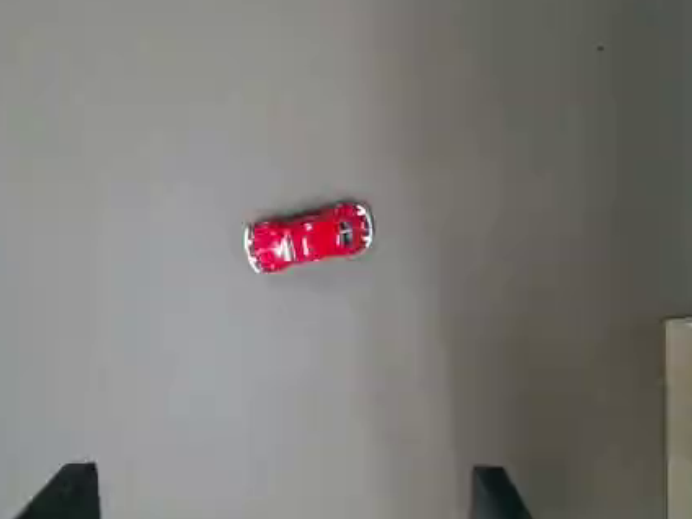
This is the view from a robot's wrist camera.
### How far does the camera sit from the car at x=307, y=235? Answer in centimeters.
about 57.7 centimetres

### What's the distance from my viewpoint to the point at x=17, y=5? Answer in centimeters.
about 55.5 centimetres

### Camera distance of the point at x=624, y=188? Answer in centimeters.
about 60.3 centimetres

### How far is the point at x=286, y=92 from where the picture was taken? Answer in centimeters.
about 57.7 centimetres

### What is the distance between the camera and the point at x=371, y=165? Answer in centimeters.
about 59.2 centimetres

### What distance is there between the car at x=307, y=235 and the point at x=281, y=48? Answer in centimeters.
about 17.0 centimetres

